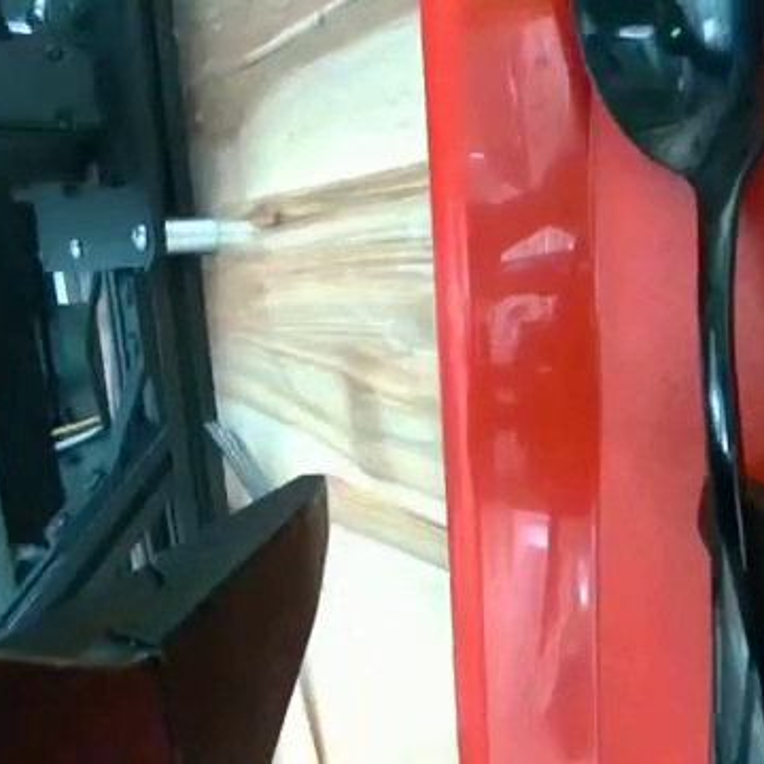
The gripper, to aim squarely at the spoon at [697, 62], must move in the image up.
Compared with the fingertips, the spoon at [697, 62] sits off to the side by 0.9 inches right.
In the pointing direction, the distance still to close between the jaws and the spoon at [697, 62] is 0.4 inches.
